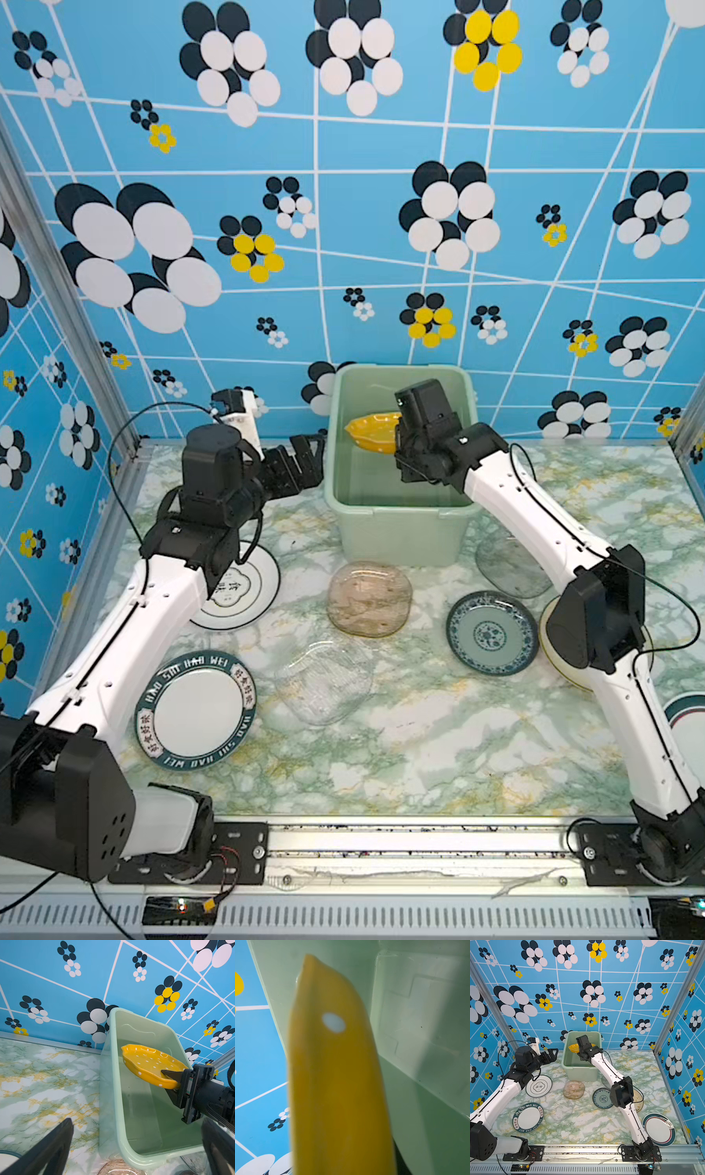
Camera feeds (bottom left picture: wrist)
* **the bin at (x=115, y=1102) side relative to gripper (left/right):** Left.
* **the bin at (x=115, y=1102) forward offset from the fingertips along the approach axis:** 10 centimetres.
